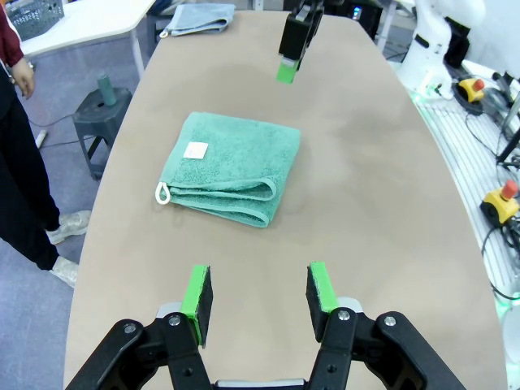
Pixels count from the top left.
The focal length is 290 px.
Does the green towel at (236, 183) fit in 40 centimeters of space side to side? (Y/N)
Y

the depth at the stool at (98, 119)?
approximately 117.6 centimeters

Which sits further from the lens, the dark grey basket at (33, 22) or the green towel at (236, 183)?
the dark grey basket

